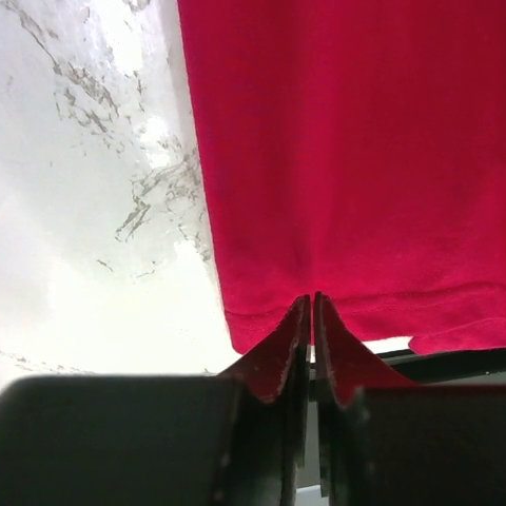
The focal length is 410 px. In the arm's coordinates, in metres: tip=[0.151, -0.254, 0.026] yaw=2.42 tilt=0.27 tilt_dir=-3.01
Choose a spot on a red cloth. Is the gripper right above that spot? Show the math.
Red cloth: pixel (429, 162)
Where the gripper would land: (303, 280)
Offset right in the image: about 0.043 m
Offset up in the image: about 0.046 m
Image right, in the arm's axes = (cos(yaw), sin(yaw)) = (cos(2.42), sin(2.42)) = (-0.751, 0.661)
Image up, in the arm's axes = (-sin(yaw), cos(yaw)) = (-0.661, -0.751)
Move = offset right * image right + offset up * image up = 0.043 * (-0.751, 0.661) + 0.046 * (-0.661, -0.751) = (-0.063, -0.006) m
Target = tip + move = (0.151, -0.254) + (-0.063, -0.006) = (0.088, -0.260) m
Distance to move = sqrt((-0.063)^2 + (-0.006)^2) = 0.063 m
Lined up (within 0.02 m)? 0.063 >= 0.02, so no
